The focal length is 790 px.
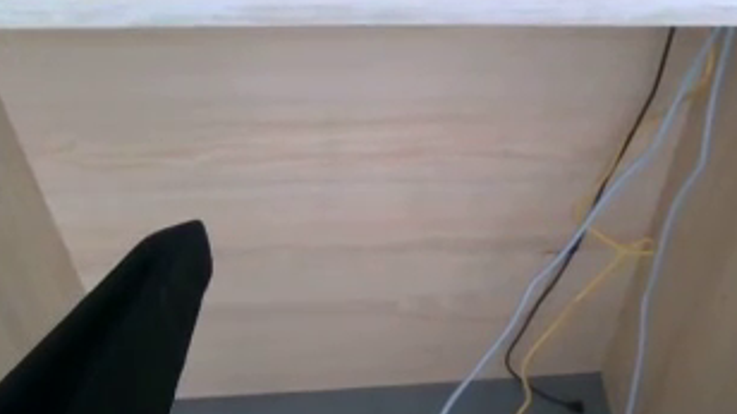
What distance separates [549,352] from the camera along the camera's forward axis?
1.187m

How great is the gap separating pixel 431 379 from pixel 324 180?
1.425ft

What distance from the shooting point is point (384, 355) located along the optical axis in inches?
46.59

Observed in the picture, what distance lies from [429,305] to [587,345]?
26.7cm

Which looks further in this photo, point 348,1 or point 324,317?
point 324,317

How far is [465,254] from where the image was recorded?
1044 mm

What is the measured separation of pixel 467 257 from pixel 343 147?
241 mm

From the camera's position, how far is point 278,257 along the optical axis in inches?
40.86

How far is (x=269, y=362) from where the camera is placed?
3.896 ft

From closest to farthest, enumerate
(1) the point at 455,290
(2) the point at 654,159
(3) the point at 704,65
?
1. (3) the point at 704,65
2. (2) the point at 654,159
3. (1) the point at 455,290

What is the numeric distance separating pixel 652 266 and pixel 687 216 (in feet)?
0.424

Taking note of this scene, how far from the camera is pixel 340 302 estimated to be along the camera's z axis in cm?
110.2

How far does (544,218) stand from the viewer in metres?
1.001

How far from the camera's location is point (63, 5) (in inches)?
10.76

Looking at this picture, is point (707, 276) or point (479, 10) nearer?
point (479, 10)

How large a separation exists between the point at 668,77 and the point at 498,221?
0.895 feet

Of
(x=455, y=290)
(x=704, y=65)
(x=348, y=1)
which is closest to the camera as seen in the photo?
(x=348, y=1)

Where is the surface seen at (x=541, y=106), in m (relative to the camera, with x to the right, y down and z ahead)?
(0.195, -0.109, 0.888)

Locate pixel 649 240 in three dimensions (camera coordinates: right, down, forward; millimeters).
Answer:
(365, 44, 1003)

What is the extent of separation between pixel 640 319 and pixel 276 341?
1.672 ft

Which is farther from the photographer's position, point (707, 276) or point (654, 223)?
point (654, 223)

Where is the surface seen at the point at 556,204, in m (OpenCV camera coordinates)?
(0.237, -0.001, 0.985)

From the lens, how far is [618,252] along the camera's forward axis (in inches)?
40.58
